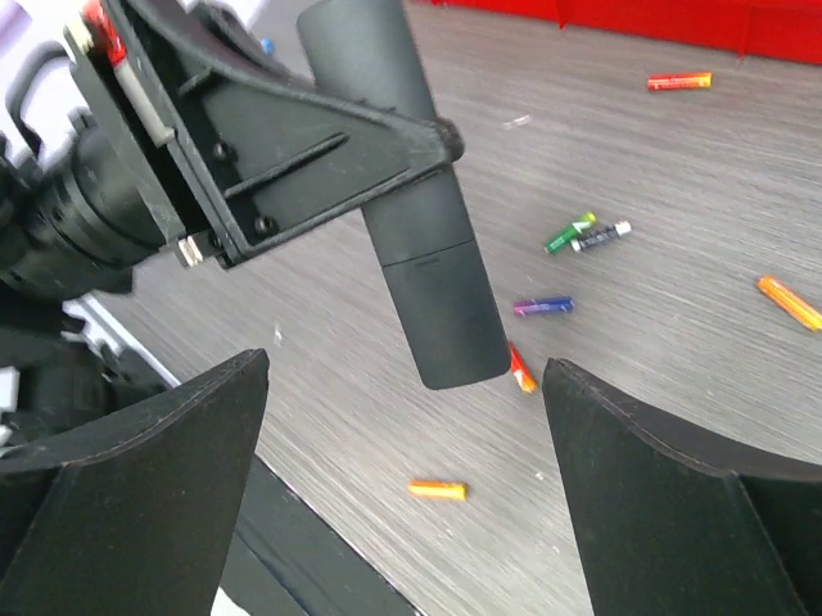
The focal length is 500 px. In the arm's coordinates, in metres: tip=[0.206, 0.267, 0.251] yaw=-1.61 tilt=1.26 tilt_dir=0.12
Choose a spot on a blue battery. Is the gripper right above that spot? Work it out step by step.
Blue battery: pixel (552, 304)
Where the gripper would land: (554, 438)
Offset right in the picture: about 0.009 m
Offset up in the picture: about 0.093 m
Picture right, in the arm's axes = (cos(yaw), sin(yaw)) = (cos(-1.61), sin(-1.61)) = (-0.039, -0.999)
Picture up, in the arm's axes = (-sin(yaw), cos(yaw)) = (0.999, -0.039)
Move = offset right * picture right + offset up * picture up = 0.009 * (-0.039, -0.999) + 0.093 * (0.999, -0.039) = (0.093, -0.013) m
New position = tip + move = (0.206, 0.267) + (0.093, -0.013) = (0.299, 0.254) m
Length of the move = sqrt(0.093^2 + (-0.013)^2) = 0.094 m
Lined up (within 0.02 m)? 0.094 >= 0.02, so no
